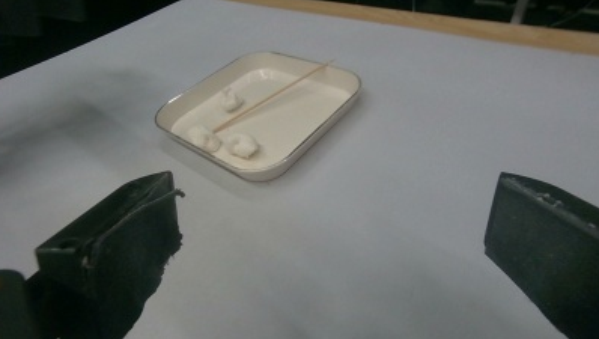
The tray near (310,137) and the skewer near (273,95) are 10 centimetres apart.
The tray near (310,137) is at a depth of 25 centimetres.
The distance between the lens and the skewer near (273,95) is 32 centimetres.
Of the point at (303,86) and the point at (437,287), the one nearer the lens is the point at (437,287).
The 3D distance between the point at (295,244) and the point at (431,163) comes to 11 centimetres.
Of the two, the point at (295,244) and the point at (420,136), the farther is the point at (420,136).
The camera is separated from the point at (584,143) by 23 centimetres.
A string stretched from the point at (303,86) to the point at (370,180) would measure 14 centimetres.
